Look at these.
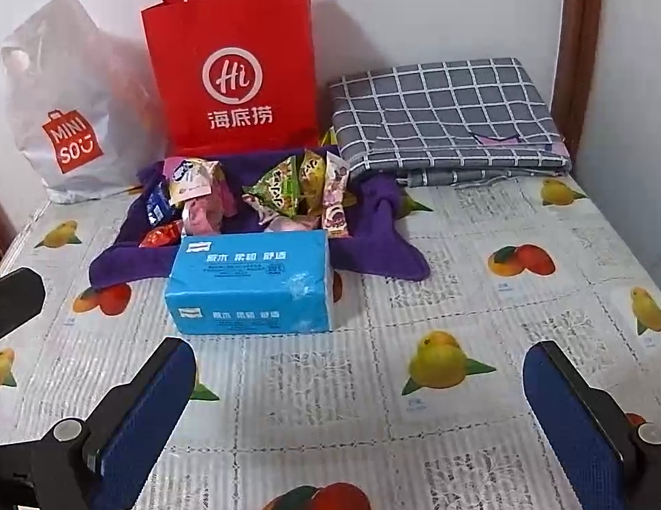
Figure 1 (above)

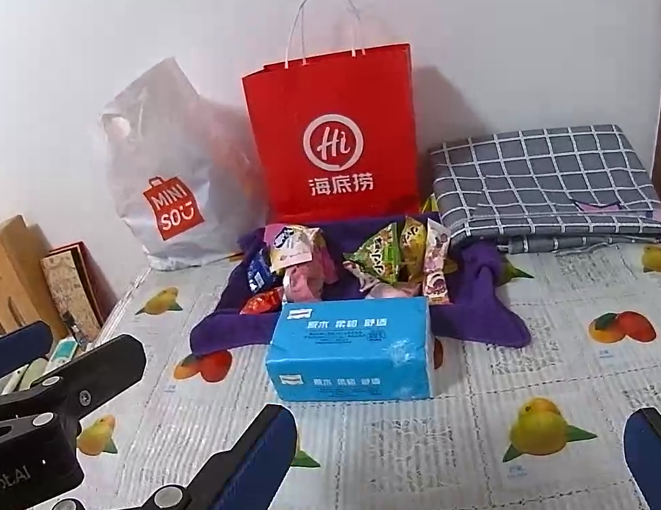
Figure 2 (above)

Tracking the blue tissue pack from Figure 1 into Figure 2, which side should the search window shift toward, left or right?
Right
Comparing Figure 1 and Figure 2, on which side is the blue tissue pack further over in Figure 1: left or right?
Left
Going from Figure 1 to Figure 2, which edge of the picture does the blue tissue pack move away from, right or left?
Left
